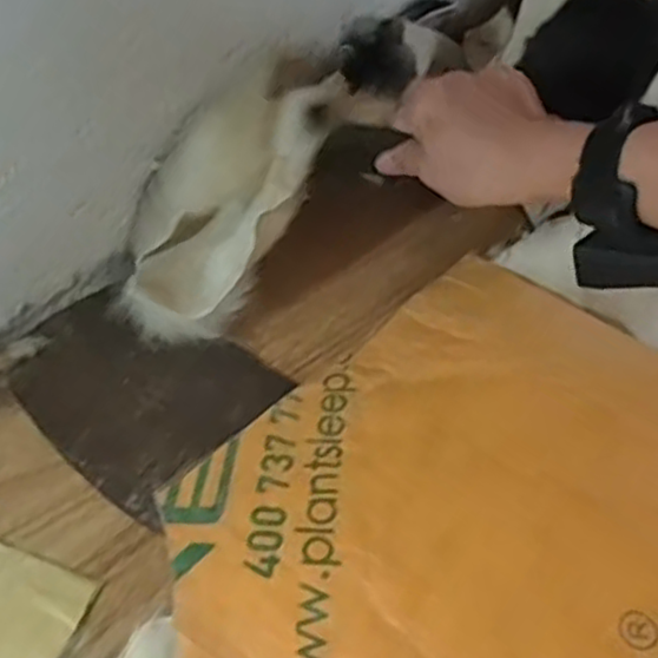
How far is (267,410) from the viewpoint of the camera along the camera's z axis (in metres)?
0.504

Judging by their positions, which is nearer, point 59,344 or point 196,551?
point 196,551

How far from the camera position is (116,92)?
1.733 ft

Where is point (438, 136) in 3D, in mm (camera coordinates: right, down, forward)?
(64, -113, 472)

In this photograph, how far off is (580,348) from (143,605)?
0.984 feet

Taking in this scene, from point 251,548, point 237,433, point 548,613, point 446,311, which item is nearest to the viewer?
point 548,613

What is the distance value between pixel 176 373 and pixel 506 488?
228 millimetres

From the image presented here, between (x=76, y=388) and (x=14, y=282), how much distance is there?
0.274 ft

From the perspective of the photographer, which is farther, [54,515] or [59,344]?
[59,344]

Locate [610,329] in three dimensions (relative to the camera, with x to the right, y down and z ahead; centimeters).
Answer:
(18.0, 0.0, 51.0)

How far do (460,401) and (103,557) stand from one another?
0.228 metres

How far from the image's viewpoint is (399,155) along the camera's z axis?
527 millimetres

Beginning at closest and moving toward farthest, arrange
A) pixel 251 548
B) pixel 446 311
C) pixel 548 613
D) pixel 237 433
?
pixel 548 613
pixel 251 548
pixel 237 433
pixel 446 311

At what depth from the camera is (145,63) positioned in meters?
0.534

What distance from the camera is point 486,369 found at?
501 millimetres

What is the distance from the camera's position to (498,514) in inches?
16.85

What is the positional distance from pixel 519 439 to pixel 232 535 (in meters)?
0.172

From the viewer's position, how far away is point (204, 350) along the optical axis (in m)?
0.540

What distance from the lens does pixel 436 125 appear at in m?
0.477

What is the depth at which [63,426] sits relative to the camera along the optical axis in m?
0.515

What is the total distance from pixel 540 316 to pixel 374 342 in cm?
11.1

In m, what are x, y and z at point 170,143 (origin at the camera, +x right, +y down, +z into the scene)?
(-0.111, -0.130, 0.567)

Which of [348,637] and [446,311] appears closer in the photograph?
[348,637]
